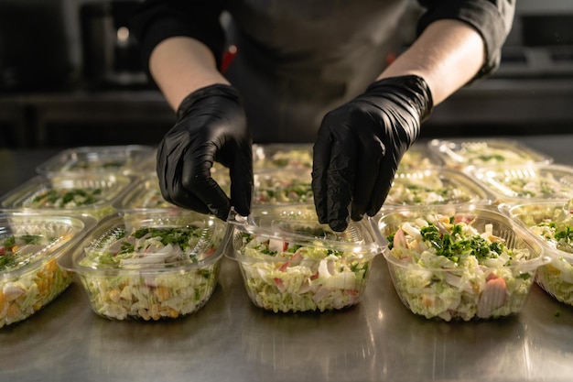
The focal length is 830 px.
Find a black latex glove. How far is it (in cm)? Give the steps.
Position in the image: (365, 148)
Opposite edges: (321, 222), (411, 75)
Apparent size = √((411 - 321)² + (222 - 75)²) = 172 px
True size ≈ 16.5 cm
Distance from the camera = focal length · true size / apparent size = 830 · 16.5 / 172 = 79.6 cm
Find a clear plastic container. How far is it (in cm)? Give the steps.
Position in the image: (459, 260)
Opposite edges: (378, 231), (534, 277)
Apparent size = √((534 - 378)² + (277 - 231)²) = 163 px
True size ≈ 14.8 cm
Distance from the camera = focal length · true size / apparent size = 830 · 14.8 / 163 = 75.4 cm
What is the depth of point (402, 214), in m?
0.88
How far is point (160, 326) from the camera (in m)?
0.75
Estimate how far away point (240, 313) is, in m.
0.77
